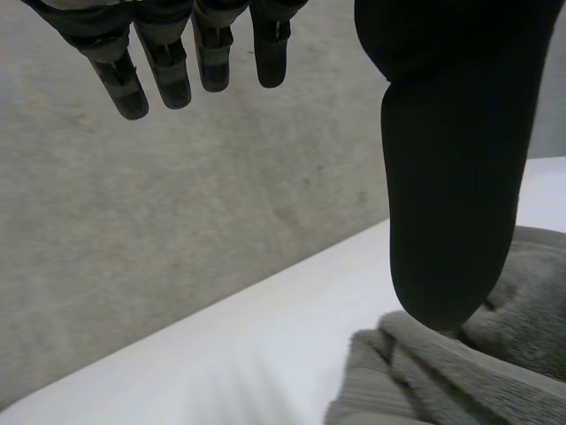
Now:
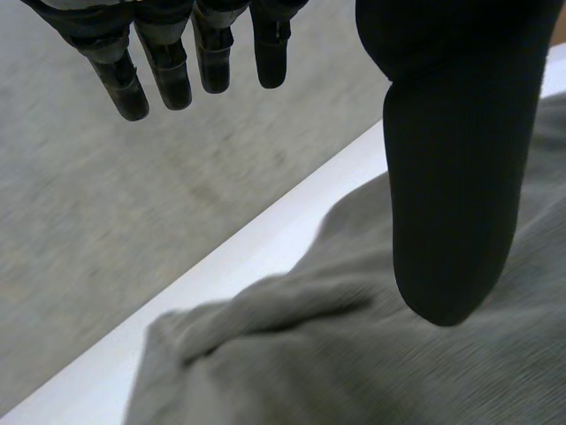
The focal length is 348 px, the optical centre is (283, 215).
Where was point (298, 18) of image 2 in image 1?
hidden
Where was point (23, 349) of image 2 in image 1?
[103, 318]
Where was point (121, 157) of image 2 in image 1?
[224, 167]
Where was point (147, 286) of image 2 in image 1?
[217, 289]
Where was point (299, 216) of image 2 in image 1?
[376, 259]
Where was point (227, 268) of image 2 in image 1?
[299, 293]
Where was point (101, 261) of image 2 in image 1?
[184, 256]
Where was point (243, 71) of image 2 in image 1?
[348, 109]
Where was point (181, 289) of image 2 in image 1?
[250, 301]
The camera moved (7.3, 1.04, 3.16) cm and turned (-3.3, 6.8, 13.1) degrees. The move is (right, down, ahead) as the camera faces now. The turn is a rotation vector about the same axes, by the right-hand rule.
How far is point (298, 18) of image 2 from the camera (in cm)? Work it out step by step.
Match in image 1: hidden, so can't triangulate
Estimated depth: about 76.2 cm
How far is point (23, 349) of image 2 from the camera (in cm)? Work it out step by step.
Match in image 1: (103, 318)
Lens distortion: small
Corrected for the turn = (103, 318) rotated by (3.3, -6.8, -13.1) degrees = (80, 347)
Disparity in x = 80 - 23 = 57 px
Pixels from centre = 80 - 283 = -203 px
Depth = (focal length * move right - pixels from centre * move ahead) / disparity = (348 * 7.3 - (-203) * 3.16) / 57 = (2540.4 - (-641.48)) / 57 = 3181.88 / 57 = 55.8 cm
